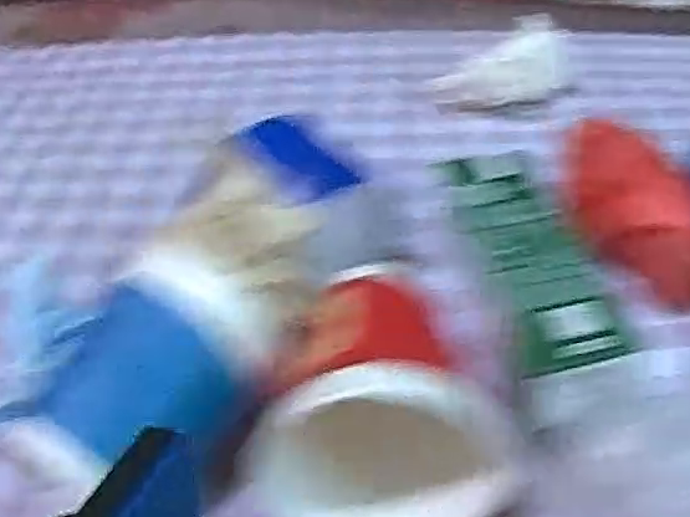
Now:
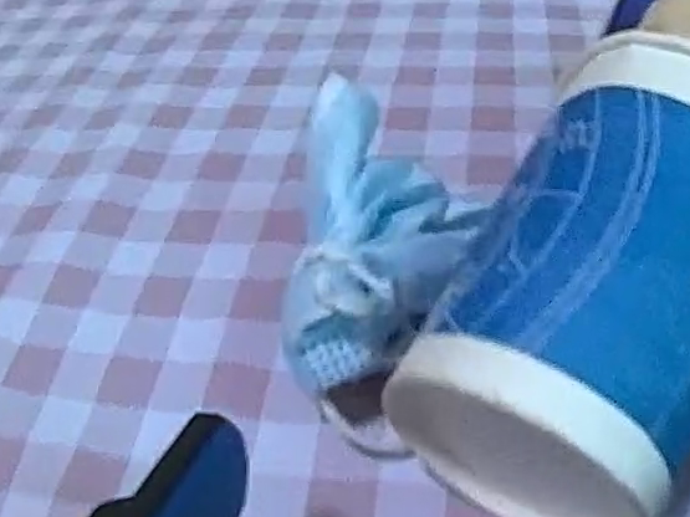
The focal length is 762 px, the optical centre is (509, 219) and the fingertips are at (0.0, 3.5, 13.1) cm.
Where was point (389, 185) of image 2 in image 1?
[64, 323]
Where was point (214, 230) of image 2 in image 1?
out of view
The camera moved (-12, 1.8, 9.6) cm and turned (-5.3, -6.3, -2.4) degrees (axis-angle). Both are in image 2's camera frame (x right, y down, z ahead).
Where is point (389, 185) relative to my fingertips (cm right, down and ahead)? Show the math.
Same point in image 1: (64, 323)
Lens distortion: too large to triangulate
Depth ≈ 18.2 cm
Right of the camera = (x - centre x) × depth / focal length = (389 - 509) × 18.2 / 762 = -2.9 cm
Down from the camera = (y - centre y) × depth / focal length = (185 - 219) × 18.2 / 762 = -0.8 cm
From the fingertips = (right, down, depth) - fingertips = (-2.9, -0.8, 18.2) - (0.0, 3.5, 13.1) = (-2.9, -4.3, 5.1) cm
Is that point where the fingertips would close? no
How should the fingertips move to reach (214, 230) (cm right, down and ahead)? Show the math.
Same point in image 1: out of view, so can't triangulate
Depth ≈ 20.8 cm
Right of the camera ≈ -8.5 cm
Down from the camera ≈ 0.3 cm
From the fingertips = (right, down, depth) - fingertips = (-8.5, 0.3, 20.8) - (0.0, 3.5, 13.1) = (-8.5, -3.2, 7.7) cm
Is that point where the fingertips would close? no
